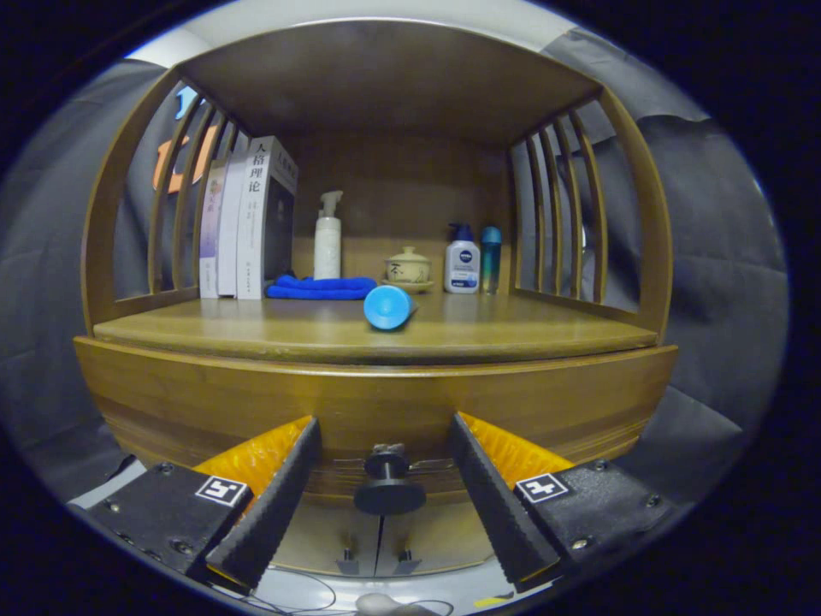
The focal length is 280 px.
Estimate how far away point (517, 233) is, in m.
0.453
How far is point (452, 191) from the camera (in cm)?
45.8
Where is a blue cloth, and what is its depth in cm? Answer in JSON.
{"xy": [337, 287], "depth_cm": 34.3}
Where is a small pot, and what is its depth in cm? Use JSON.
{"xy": [405, 266], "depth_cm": 40.7}
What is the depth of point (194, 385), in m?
0.123
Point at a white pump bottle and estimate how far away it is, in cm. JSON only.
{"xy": [329, 229], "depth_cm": 41.6}
